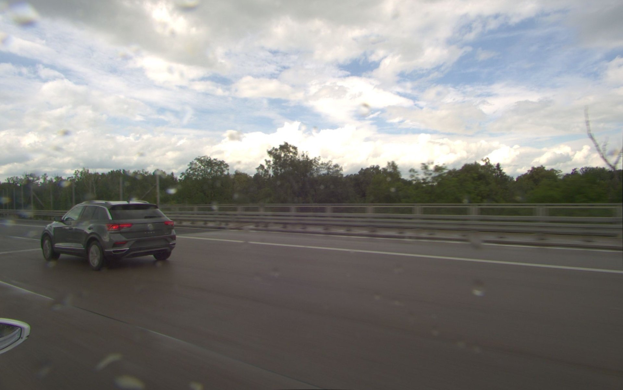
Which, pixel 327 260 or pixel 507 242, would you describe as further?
pixel 507 242

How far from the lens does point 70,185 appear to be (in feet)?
123

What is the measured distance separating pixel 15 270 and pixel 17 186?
59247mm

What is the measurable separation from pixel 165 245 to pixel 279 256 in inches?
129

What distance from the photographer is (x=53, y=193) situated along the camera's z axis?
130ft

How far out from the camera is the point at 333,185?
67.1m

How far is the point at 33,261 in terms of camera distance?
8.11m

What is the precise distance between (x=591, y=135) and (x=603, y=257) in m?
33.5

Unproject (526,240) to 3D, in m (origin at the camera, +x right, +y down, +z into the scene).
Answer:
(8.00, 1.40, 11.89)

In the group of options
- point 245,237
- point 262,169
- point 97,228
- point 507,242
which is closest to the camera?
point 97,228

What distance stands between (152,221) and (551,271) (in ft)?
28.6

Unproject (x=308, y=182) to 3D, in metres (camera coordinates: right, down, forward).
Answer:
(-0.68, -3.42, 60.52)

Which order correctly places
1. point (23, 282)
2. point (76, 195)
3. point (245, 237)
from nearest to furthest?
point (23, 282) < point (245, 237) < point (76, 195)

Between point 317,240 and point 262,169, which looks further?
point 262,169

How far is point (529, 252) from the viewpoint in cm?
972

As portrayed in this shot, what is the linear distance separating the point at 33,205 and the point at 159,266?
49.2 meters

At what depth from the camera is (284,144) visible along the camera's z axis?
5878cm

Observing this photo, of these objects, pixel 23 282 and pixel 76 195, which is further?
pixel 76 195

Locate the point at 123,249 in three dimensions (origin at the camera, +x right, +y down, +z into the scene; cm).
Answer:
(-395, 97, 666)

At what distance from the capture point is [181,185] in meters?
68.7

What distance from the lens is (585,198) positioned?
90.4ft

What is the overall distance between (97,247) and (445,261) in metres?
8.41

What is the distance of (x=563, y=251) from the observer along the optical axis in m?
9.97
